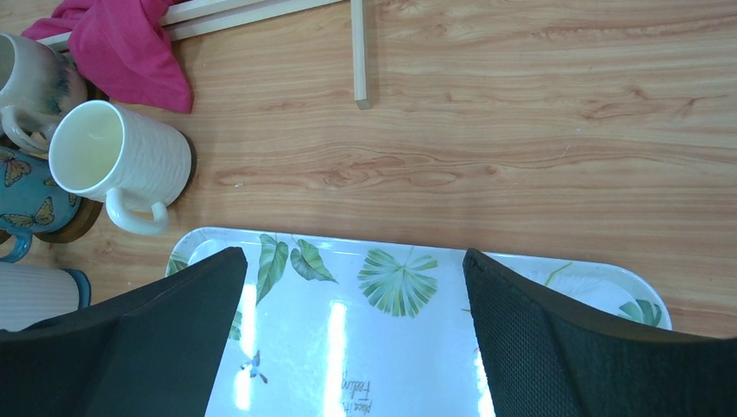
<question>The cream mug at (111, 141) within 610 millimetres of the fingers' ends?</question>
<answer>Yes.</answer>
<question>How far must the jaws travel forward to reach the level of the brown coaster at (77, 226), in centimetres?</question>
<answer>Around 18.3 centimetres.</answer>
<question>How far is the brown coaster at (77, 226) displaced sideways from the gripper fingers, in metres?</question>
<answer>0.335 metres to the left.</answer>
